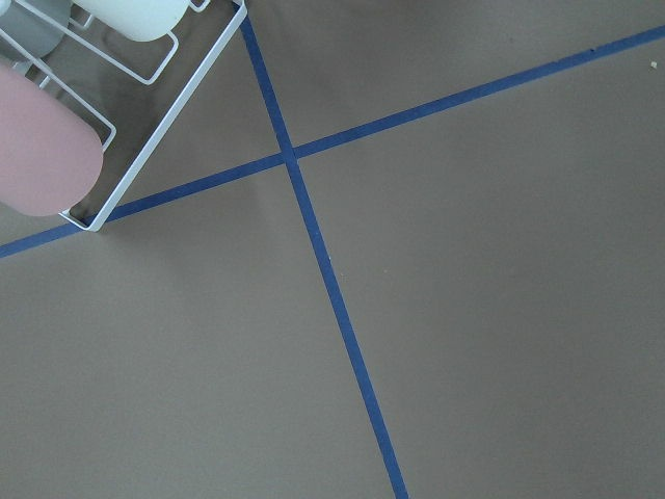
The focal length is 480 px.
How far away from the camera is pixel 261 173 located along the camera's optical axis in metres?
0.40

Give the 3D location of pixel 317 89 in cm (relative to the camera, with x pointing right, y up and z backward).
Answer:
(-1.3, 13.4, -39.9)

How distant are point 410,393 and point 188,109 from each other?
29.4 centimetres

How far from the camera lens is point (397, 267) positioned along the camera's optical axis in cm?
39.1

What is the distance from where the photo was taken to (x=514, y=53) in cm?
39.8

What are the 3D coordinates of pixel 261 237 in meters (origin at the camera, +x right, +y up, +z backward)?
(-0.058, 0.012, -0.394)

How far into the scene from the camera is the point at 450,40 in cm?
40.0

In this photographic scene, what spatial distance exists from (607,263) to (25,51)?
1.463 ft

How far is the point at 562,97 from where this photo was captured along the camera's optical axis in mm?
396

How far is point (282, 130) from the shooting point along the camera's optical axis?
1.305 ft

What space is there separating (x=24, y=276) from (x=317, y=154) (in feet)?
0.85

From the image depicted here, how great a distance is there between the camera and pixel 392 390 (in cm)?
38.6

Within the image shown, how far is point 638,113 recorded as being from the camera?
394mm

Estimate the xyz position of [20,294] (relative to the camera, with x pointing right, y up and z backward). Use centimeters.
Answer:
(-25.5, -3.5, -39.4)

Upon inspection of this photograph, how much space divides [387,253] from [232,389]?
0.544 feet

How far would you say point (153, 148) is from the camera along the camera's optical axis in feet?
1.30

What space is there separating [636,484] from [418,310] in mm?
220

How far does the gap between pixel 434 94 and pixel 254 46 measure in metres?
0.15
